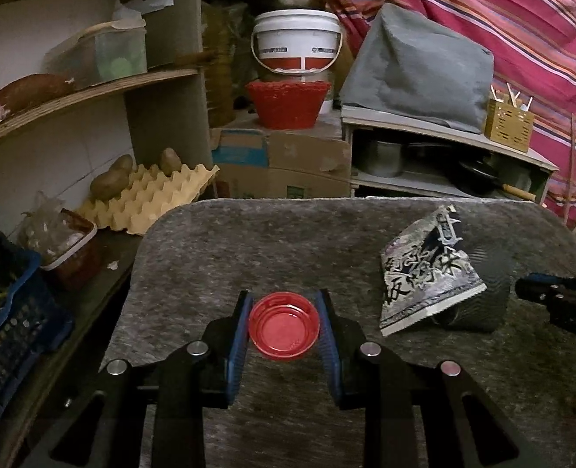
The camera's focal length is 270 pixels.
Operator: Camera distance of the red lid near (284, 324)?
Robot: That's 0.110 m.
Operator: Distance from camera: which is greater, the spot at (217, 341) or the spot at (336, 70)?
Robot: The spot at (336, 70), it's more distant.
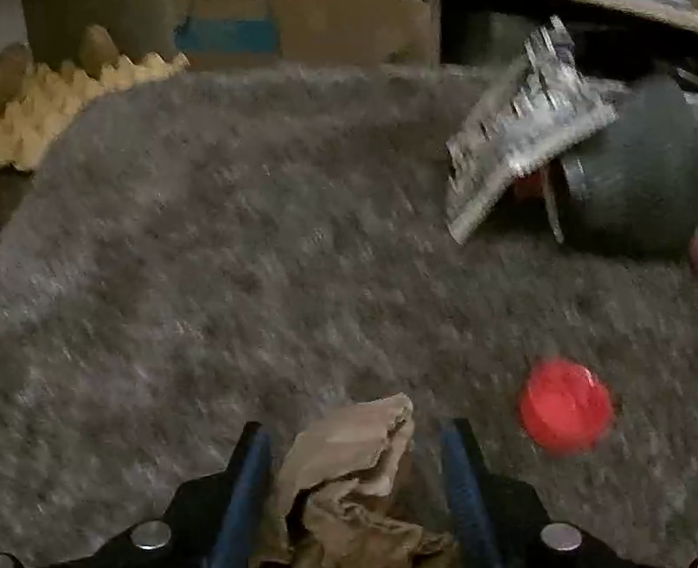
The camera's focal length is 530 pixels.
Operator: Camera distance of the crumpled brown paper near (350, 533)?
Robot: That's 0.100 m.
Operator: Distance from camera: which is greater, the spot at (186, 229) or the worktop near (199, 291)?
Robot: The spot at (186, 229), it's more distant.
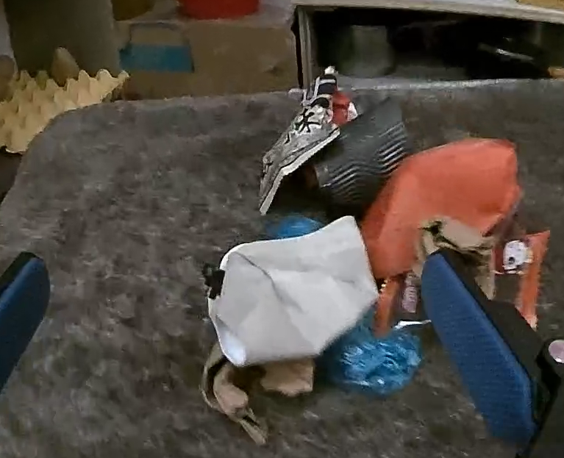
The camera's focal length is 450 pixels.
Operator: Camera distance of the orange wrapper near (446, 198)?
Robot: That's 0.250 m.
Operator: Distance from camera: which is greater, the spot at (11, 320) or the dark corrugated cup near (362, 154)?
Robot: The dark corrugated cup near (362, 154), it's more distant.
